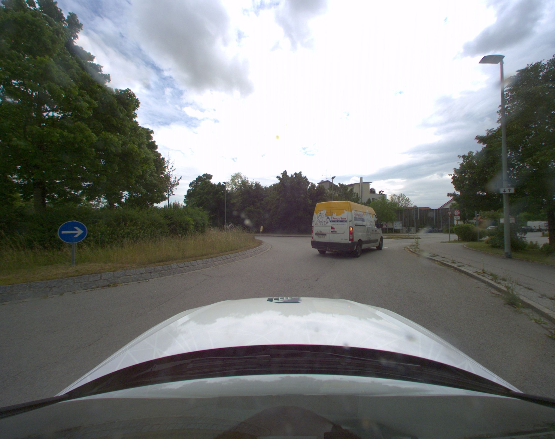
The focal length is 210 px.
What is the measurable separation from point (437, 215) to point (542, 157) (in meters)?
46.0

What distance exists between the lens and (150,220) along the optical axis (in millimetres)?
9485

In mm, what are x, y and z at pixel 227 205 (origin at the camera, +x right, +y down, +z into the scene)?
(-9856, -2317, 37925)

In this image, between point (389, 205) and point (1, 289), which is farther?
point (389, 205)

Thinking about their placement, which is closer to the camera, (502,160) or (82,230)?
(82,230)

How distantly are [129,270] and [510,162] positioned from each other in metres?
16.9

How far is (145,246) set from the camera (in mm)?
7882

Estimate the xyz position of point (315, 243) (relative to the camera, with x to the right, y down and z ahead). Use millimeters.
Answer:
(1557, 1109, 9335)

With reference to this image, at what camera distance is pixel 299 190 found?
3013 centimetres

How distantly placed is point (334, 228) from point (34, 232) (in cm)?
1078

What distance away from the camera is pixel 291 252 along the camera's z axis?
10258 mm

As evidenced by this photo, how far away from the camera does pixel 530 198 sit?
10.8m

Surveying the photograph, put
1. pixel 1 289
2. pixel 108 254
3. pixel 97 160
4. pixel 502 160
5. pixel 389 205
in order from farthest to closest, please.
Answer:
pixel 389 205 > pixel 502 160 > pixel 97 160 > pixel 108 254 > pixel 1 289

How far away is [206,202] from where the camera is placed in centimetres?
3362

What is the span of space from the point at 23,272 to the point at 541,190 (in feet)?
60.1

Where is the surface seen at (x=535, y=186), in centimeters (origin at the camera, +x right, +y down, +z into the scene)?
(1048, -130, 857)

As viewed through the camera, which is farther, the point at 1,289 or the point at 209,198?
the point at 209,198

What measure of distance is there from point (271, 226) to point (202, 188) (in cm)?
1516

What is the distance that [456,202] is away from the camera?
12.1 m

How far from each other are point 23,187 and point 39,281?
14.8 meters

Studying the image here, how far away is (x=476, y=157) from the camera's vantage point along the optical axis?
10.9 m

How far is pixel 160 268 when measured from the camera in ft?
19.0

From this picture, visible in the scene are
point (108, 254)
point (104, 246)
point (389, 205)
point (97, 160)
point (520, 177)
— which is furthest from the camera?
point (389, 205)
